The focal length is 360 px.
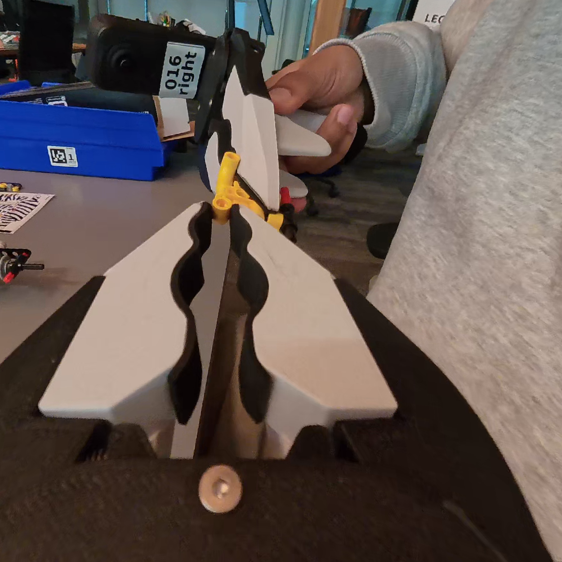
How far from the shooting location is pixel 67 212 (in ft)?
1.319

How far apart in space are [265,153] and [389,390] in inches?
4.87

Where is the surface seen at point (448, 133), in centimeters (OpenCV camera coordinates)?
(11.1, -10.3, 25.8)

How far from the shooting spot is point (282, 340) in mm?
80

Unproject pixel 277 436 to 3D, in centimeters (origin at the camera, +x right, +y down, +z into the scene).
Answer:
(-0.6, 9.1, 23.1)

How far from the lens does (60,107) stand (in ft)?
1.394

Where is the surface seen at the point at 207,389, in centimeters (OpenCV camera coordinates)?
(-5.3, 7.1, 24.8)

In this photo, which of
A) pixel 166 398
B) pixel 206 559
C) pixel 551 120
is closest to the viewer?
pixel 206 559

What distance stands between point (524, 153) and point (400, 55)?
13.7cm

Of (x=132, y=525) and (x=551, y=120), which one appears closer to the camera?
(x=132, y=525)

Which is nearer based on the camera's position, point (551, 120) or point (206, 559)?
point (206, 559)

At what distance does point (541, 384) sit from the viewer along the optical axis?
0.174m

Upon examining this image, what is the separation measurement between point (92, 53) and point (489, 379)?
28.9cm

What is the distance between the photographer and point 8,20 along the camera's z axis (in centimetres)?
267.0

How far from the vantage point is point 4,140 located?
17.58 inches

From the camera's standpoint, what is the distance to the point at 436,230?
0.800ft

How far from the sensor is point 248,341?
0.079 m

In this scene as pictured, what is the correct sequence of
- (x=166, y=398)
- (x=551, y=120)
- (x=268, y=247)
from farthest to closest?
1. (x=551, y=120)
2. (x=268, y=247)
3. (x=166, y=398)

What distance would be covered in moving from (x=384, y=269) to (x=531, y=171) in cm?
11.4

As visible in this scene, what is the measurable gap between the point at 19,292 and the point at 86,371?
0.282m

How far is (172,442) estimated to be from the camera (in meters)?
0.209
